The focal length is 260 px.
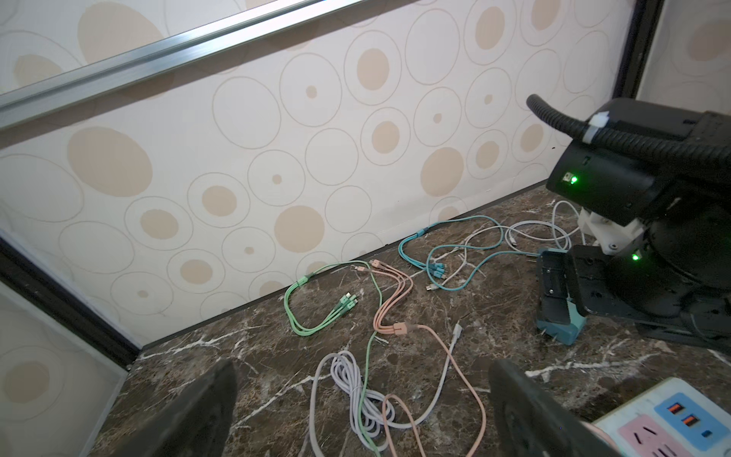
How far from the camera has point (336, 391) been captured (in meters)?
0.359

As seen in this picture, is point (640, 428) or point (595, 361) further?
point (595, 361)

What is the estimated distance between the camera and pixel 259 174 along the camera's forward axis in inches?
18.64

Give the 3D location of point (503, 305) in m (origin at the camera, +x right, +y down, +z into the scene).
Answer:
(0.216, 0.109, 0.392)

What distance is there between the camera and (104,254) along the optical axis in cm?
46.4

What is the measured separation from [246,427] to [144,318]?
1.185 ft

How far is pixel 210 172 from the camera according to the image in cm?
45.0

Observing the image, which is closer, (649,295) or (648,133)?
(648,133)

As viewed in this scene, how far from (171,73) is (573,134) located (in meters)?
0.493

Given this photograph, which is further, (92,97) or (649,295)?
(92,97)

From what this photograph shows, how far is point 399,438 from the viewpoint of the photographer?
298 millimetres

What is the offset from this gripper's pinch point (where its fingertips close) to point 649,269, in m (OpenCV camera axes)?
(0.213, -0.023, 0.094)

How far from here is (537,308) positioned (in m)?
0.372

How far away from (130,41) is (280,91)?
7.70 inches

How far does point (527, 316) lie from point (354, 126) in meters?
0.405

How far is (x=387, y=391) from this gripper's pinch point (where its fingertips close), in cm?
29.2

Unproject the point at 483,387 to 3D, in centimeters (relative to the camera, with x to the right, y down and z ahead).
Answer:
(15.0, 18.2, 31.4)

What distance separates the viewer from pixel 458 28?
0.444 metres

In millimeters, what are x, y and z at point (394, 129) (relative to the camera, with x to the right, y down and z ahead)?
(63, -182, 501)

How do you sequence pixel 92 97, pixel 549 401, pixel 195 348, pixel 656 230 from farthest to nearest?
pixel 195 348 → pixel 92 97 → pixel 656 230 → pixel 549 401

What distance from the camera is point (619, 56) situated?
540 millimetres

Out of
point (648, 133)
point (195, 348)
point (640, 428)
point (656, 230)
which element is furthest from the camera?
point (195, 348)

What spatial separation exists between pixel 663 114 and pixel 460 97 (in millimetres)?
383

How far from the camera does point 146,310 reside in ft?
1.749

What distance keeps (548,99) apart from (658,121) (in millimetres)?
491

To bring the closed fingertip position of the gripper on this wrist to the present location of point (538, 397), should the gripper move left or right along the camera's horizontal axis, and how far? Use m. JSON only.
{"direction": "right", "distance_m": 0.050}

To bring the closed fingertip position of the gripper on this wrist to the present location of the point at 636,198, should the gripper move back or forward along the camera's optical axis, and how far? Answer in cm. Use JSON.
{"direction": "forward", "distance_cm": 7.5}
